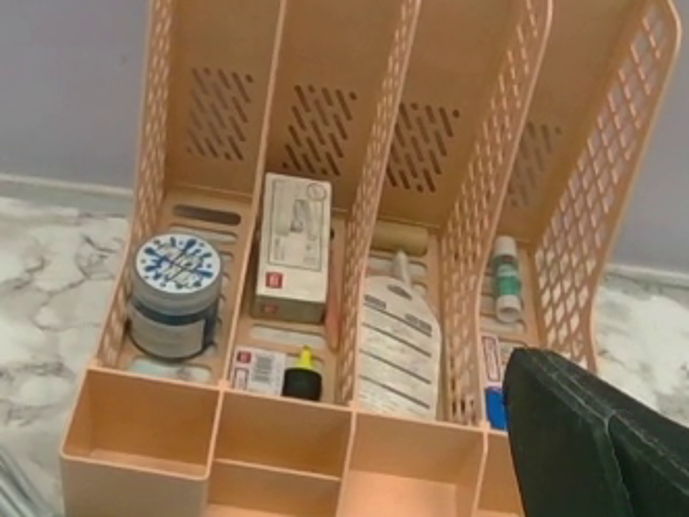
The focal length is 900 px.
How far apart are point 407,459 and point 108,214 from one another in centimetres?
33.5

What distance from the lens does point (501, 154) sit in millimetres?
611

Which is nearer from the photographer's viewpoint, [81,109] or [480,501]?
[480,501]

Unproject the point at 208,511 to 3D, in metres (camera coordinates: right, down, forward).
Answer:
(-0.085, 0.157, 0.555)

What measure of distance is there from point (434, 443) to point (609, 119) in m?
0.267

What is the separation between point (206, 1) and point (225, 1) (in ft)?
0.044

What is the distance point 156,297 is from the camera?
603mm

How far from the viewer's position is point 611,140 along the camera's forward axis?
0.640m

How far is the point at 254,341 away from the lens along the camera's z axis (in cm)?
66.2

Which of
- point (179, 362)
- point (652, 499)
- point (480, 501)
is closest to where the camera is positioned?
point (652, 499)

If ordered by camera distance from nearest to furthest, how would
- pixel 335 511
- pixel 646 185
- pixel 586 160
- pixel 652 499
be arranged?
pixel 652 499 < pixel 335 511 < pixel 586 160 < pixel 646 185

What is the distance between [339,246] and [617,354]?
24.0 centimetres

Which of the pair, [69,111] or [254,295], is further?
[69,111]

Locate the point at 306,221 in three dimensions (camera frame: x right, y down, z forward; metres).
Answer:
(-0.032, -0.029, 0.704)

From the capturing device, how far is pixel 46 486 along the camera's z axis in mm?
562

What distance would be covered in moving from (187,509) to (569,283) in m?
0.330

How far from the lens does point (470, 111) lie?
26.91 inches

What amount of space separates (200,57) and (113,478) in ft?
1.064

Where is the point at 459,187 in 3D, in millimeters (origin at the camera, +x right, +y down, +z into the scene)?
(92, -57, 741)

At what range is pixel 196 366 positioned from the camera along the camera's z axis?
2.098ft

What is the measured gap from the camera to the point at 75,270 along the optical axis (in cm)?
69.6

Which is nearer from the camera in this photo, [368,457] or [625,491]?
[625,491]

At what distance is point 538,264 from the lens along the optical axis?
763 mm
